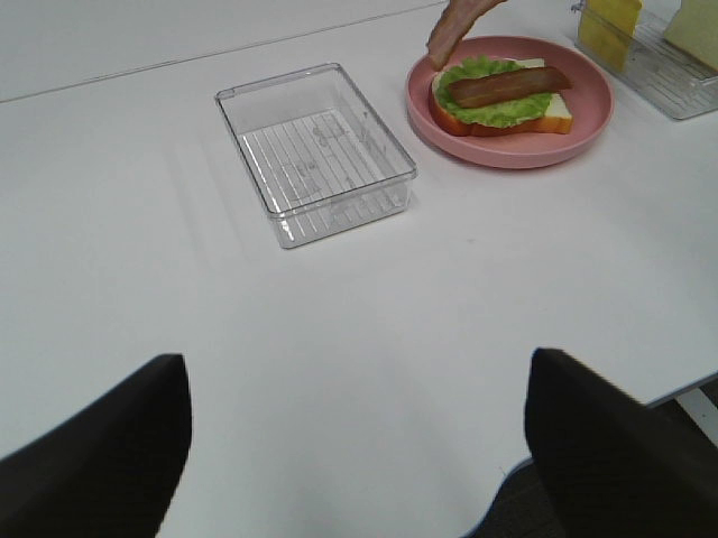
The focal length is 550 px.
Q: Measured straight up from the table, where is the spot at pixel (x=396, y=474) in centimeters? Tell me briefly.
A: Relative to the table, the height of the spot at pixel (x=396, y=474) is 0.0 centimetres.
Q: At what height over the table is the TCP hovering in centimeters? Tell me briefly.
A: The tool tip's height over the table is 24.7 centimetres.
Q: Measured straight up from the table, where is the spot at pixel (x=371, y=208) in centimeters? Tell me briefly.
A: Relative to the table, the height of the spot at pixel (x=371, y=208) is 1.5 centimetres.
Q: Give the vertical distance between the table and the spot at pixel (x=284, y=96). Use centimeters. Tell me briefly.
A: Measured up from the table, the spot at pixel (x=284, y=96) is at 2.8 centimetres.
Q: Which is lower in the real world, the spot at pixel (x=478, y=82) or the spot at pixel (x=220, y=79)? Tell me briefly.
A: The one that's lower is the spot at pixel (x=220, y=79).
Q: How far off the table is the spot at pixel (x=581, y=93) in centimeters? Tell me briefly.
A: Relative to the table, the height of the spot at pixel (x=581, y=93) is 1.6 centimetres.
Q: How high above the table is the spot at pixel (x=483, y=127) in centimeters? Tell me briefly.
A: Relative to the table, the height of the spot at pixel (x=483, y=127) is 2.1 centimetres.
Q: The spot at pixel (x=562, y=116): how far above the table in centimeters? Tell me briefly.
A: Relative to the table, the height of the spot at pixel (x=562, y=116) is 2.3 centimetres.
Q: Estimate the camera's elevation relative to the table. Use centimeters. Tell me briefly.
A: The camera is 35.8 centimetres above the table.
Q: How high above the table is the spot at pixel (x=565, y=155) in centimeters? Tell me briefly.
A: Relative to the table, the height of the spot at pixel (x=565, y=155) is 1.7 centimetres.
